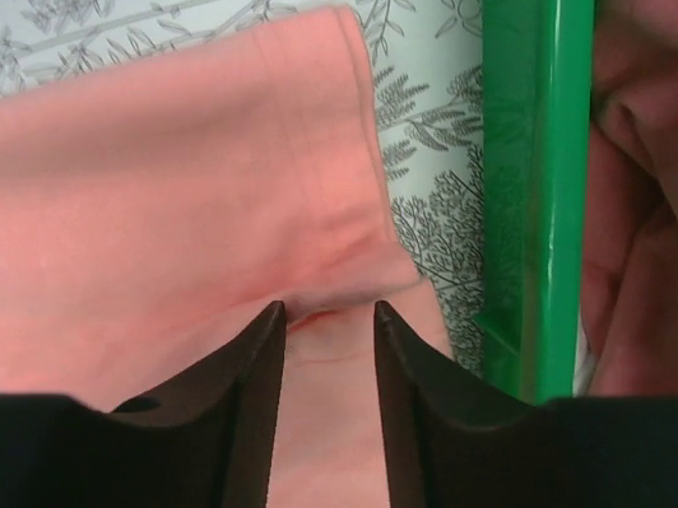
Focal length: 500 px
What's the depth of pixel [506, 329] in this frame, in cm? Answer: 16.7
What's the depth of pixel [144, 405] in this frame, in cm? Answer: 7.4
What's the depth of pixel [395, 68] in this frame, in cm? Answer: 16.8
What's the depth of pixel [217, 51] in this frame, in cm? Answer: 14.3
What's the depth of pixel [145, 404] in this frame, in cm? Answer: 7.4
